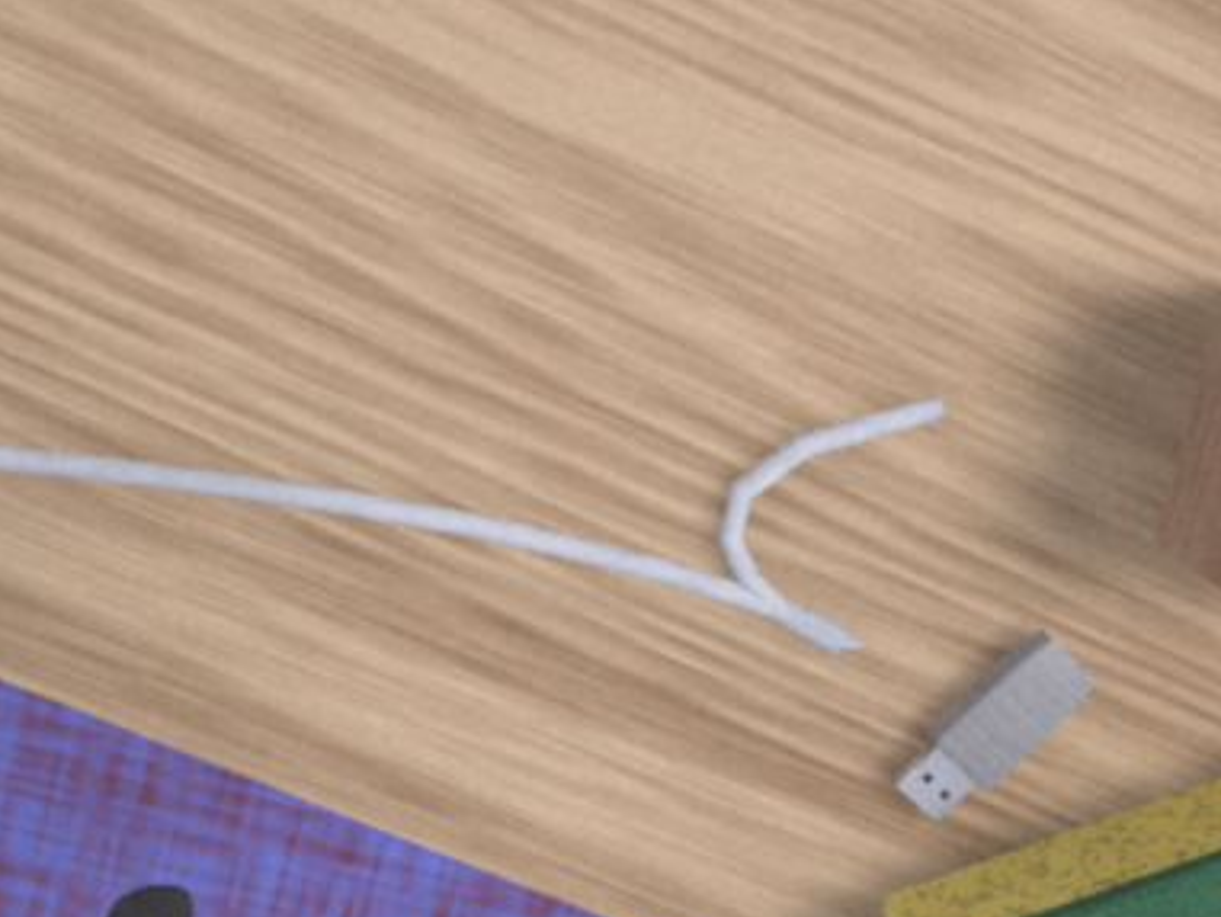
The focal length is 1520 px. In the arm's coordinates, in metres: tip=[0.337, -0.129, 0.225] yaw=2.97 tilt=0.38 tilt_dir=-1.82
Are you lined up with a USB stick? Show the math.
USB stick: at (995, 723)
Going straight down, the gripper lands at: (658, 447)
Gap right in the image ≈ 0.068 m
Gap up in the image ≈ -0.055 m
Image right, in the arm's axes = (cos(yaw), sin(yaw)) = (cos(2.97), sin(2.97)) = (-0.985, 0.171)
Image up, in the arm's axes = (-sin(yaw), cos(yaw)) = (-0.171, -0.985)
Move = gap right × image right + gap up × image up = 0.068 × (-0.985, 0.171) + (-0.055) × (-0.171, -0.985) = (-0.058, 0.066) m
New position = tip + move = (0.337, -0.129) + (-0.058, 0.066) = (0.279, -0.063) m
Distance to move = √((-0.058)² + 0.066²) = 0.088 m
Lined up (within 0.02 m)? 0.088 ≥ 0.02, so no
